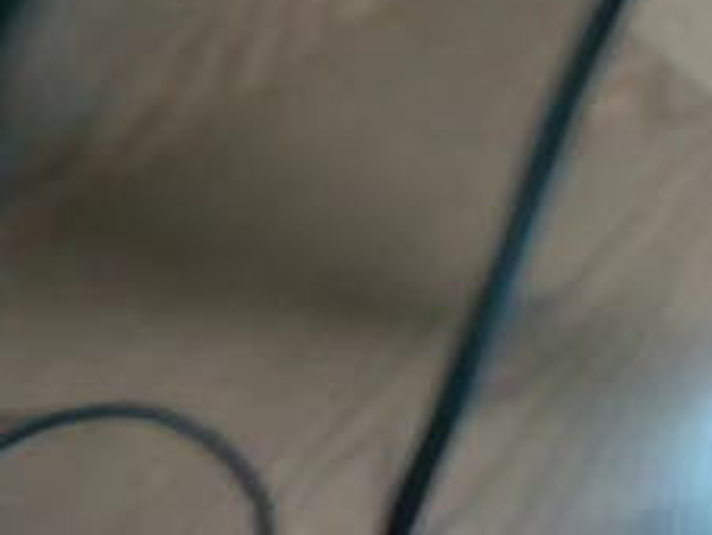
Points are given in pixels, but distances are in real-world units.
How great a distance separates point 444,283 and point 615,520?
15.8cm

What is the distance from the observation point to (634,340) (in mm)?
609

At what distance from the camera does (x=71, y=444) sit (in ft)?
1.395

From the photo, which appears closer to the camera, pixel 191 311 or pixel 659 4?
pixel 191 311

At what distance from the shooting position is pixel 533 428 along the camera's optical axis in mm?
527

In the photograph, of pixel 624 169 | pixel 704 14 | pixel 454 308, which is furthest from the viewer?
pixel 704 14

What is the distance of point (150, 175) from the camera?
53.5cm

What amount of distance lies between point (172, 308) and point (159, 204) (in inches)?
2.47

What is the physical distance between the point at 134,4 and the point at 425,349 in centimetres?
26.4

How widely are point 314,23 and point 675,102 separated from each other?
0.330m

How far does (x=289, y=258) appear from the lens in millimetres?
537

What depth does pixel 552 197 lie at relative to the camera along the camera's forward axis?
65.8 centimetres

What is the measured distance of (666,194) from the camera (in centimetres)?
73.3

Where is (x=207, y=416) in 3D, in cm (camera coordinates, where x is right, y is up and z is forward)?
(-6.1, -6.4, 45.7)

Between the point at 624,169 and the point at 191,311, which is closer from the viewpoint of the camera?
the point at 191,311

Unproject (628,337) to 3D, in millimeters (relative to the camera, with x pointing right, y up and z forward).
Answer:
(166, -42, 608)

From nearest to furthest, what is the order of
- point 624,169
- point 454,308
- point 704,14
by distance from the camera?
point 454,308 → point 624,169 → point 704,14

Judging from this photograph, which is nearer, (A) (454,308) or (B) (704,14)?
(A) (454,308)

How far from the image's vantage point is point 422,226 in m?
0.595

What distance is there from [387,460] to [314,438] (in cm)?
3.6

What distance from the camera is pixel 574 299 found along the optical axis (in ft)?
2.004

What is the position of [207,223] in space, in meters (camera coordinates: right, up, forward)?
(-0.070, 0.022, 0.529)

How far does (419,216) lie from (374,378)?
0.127 m
